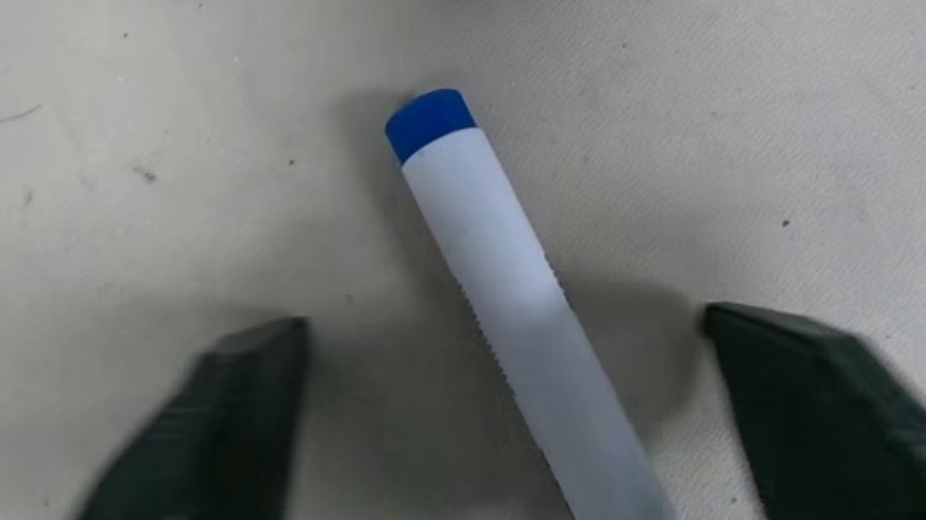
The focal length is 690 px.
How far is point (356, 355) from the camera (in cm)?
11.1
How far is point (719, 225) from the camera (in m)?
0.114
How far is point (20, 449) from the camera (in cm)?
11.0
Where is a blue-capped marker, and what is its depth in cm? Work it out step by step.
Pixel: (464, 194)
Endpoints: (517, 402), (598, 362)
Size in the image = √((598 - 517)² + (402 - 362)²) = 90 px
Physical size ≈ 1.4 cm
Depth = focal length · physical size / size in the image = 690 · 1.4 / 90 = 10.7 cm
